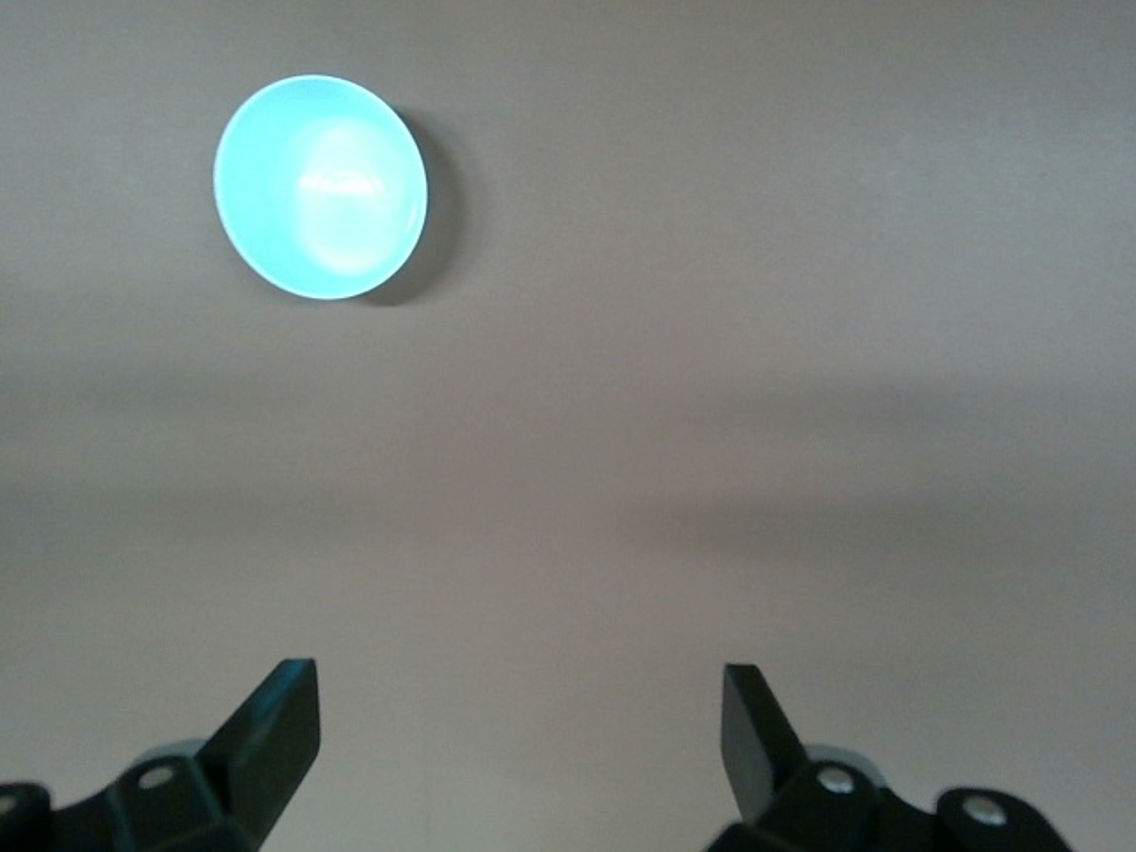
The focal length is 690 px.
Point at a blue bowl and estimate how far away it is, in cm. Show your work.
Position in the image: (316, 169)
Opposite edges: (320, 77), (320, 299)
Apparent span = 299 - 77 = 222 px
Actual span ≈ 12.1 cm
Distance = focal length × actual span / apparent span = 690 × 12.1 / 222 = 37.6 cm
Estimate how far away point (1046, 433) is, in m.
0.45
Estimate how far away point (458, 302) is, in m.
0.44
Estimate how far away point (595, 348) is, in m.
0.44
